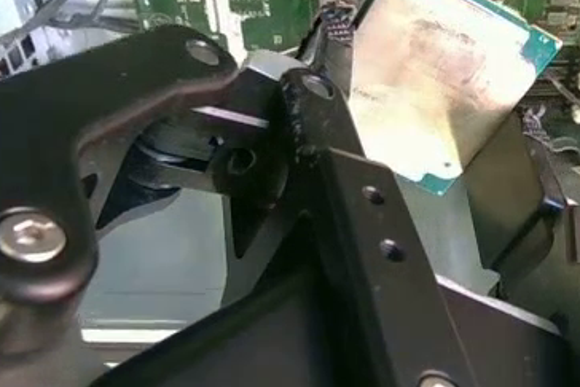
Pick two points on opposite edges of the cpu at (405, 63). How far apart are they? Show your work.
Actual size ~ 4.1 cm
Opposite edges: (353, 33), (502, 119)
Apparent size = sqrt((502 - 353)**2 + (119 - 33)**2) = 172 px
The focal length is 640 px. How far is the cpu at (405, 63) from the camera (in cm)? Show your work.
Depth = focal length * actual size / apparent size = 640 * 4.1 / 172 = 15.3 cm
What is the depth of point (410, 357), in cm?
6.4
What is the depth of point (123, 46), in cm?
9.5
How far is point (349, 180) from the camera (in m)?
0.088
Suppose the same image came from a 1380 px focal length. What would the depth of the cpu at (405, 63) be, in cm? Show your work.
Depth = focal length * actual size / apparent size = 1380 * 4.1 / 172 = 32.9 cm
